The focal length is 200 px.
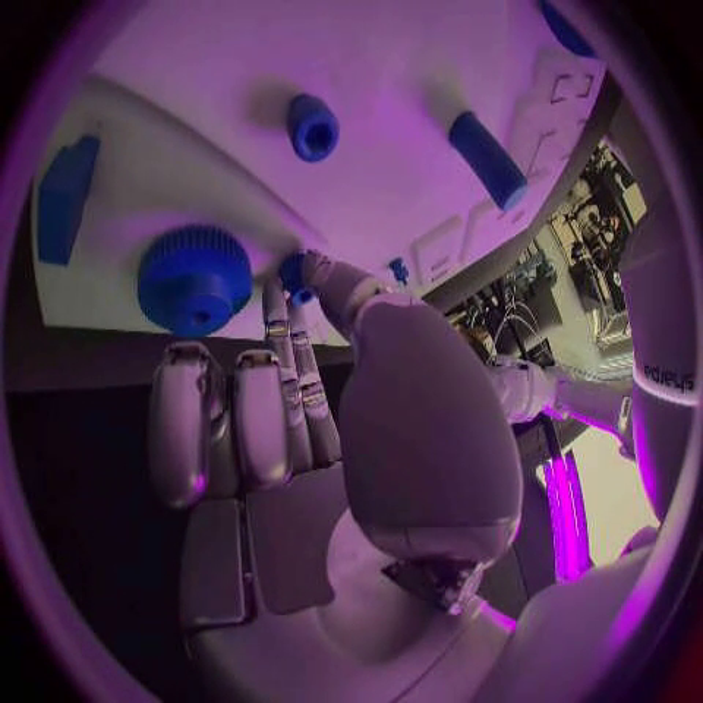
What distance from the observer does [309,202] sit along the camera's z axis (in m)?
0.081

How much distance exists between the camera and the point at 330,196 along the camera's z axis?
83 millimetres

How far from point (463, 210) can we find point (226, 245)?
7.16 inches

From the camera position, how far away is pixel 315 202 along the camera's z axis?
0.271 ft

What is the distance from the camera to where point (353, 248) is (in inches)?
5.23

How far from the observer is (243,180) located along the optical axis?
6.3cm

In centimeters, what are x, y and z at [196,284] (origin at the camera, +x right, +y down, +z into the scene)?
(-6.5, -2.3, 7.1)

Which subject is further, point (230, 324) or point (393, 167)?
point (230, 324)

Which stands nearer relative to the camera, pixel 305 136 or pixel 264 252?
pixel 305 136

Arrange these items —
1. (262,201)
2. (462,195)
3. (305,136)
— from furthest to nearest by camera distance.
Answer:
(462,195), (262,201), (305,136)

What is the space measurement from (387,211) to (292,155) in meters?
0.071

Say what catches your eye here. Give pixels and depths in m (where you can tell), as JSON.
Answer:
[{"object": "longer blue cylinder", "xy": [486, 158], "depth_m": 0.053}, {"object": "short blue cap", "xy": [312, 126]}, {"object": "small blue peg", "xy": [298, 276]}, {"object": "flat blue block", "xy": [63, 195]}]

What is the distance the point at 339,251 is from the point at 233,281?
0.234 ft

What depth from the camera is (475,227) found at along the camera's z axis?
16.7cm

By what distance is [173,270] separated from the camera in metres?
0.063

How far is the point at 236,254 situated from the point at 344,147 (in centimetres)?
6.2

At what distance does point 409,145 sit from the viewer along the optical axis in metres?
0.070

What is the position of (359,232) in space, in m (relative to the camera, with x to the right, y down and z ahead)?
(0.008, -0.061, 0.118)
